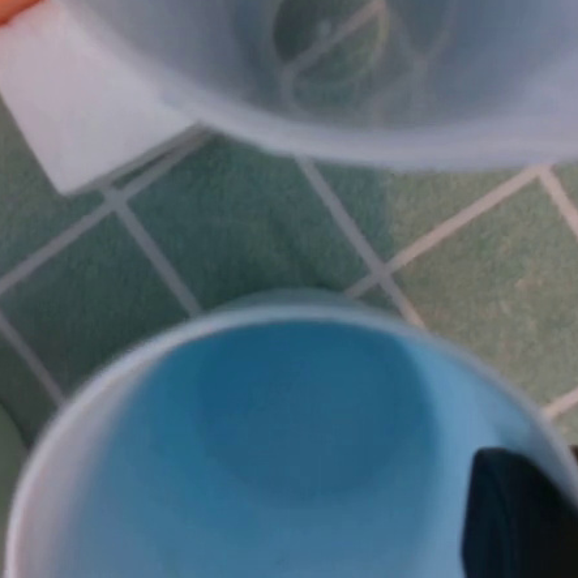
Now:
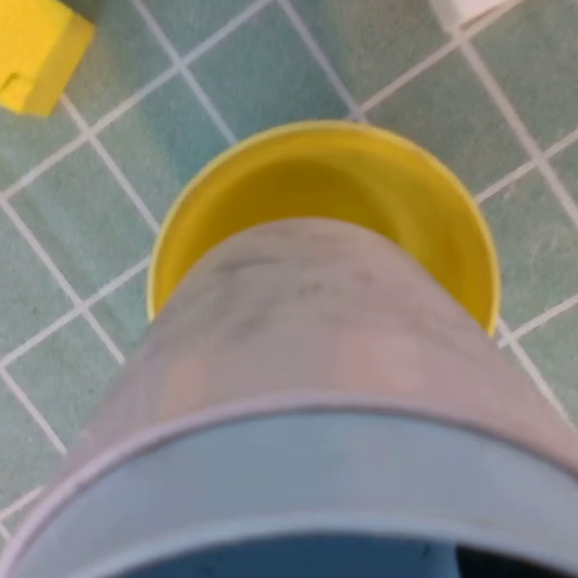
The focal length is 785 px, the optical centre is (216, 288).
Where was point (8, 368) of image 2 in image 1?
out of view
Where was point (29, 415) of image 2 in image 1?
out of view
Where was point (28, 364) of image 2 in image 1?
out of view
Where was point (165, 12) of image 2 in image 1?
out of view
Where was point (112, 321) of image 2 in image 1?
out of view
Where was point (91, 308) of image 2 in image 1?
out of view
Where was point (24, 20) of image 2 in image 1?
out of view
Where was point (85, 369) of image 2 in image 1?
out of view
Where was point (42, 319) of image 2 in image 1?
out of view
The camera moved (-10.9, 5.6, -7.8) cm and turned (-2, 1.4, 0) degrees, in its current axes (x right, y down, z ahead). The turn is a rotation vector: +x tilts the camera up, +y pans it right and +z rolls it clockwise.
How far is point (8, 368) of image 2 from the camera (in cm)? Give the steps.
Match in image 1: out of view, so can't triangulate
Estimated depth ≈ 28.0 cm
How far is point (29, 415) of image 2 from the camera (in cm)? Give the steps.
Match in image 1: out of view, so can't triangulate
Estimated depth ≈ 28.3 cm
